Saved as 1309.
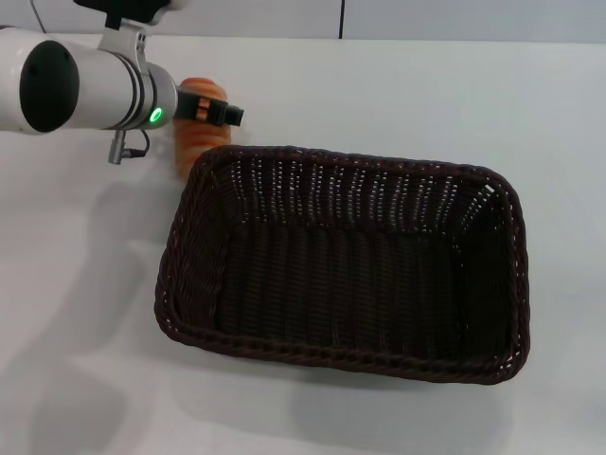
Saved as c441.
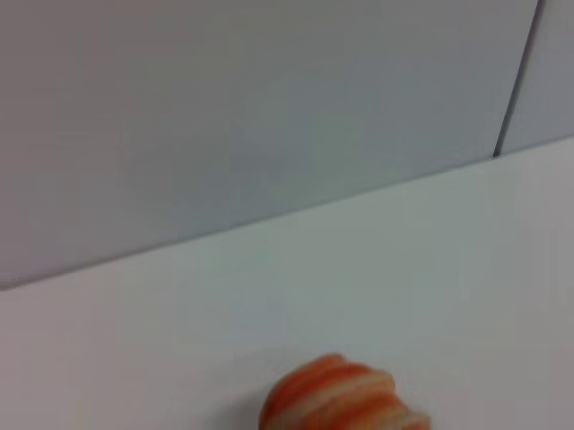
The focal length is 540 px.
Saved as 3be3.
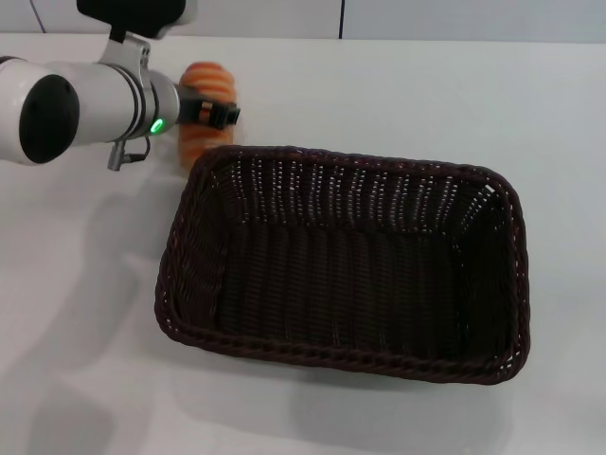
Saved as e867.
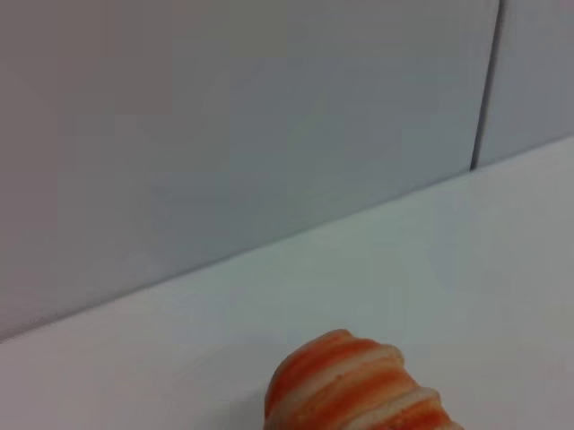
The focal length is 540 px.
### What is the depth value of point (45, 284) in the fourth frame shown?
Depth: 10.6 inches.

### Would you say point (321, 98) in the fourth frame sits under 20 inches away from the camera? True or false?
True.

